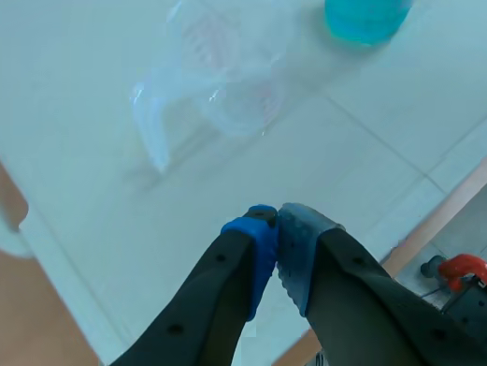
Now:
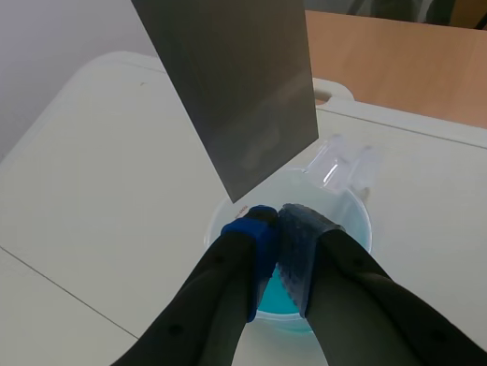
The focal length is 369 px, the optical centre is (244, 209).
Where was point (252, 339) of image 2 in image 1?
[309, 34]
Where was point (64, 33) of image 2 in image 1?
out of view
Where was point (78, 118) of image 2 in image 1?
out of view
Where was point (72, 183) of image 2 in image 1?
out of view
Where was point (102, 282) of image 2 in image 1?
out of view
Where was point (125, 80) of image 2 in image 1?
out of view
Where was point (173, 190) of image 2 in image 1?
out of view
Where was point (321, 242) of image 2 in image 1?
on the gripper
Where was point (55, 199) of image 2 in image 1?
out of view
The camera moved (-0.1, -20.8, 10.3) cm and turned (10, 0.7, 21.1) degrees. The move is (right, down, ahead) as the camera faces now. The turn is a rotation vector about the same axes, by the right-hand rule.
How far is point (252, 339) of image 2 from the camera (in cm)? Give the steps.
Same point in image 1: (309, 34)
Lens distortion: small
Corrected for the turn = (309, 34) rotated by (-10, -0.7, -21.1) degrees = (249, 97)
Shift in y = 97 - 339 = -242 px
Pixels from centre = 97 - 209 = -112 px
Depth = (focal length * move down - pixels from centre * move ahead) / shift = (369 * (-20.8) - (-112) * 10.3) / (-242) = (-7675.2 - (-1153.6)) / (-242) = -6521.6 / (-242) = 26.9 cm
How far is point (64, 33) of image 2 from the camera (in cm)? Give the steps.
Same point in image 1: out of view, so can't triangulate
Estimated depth ≈ 58.8 cm
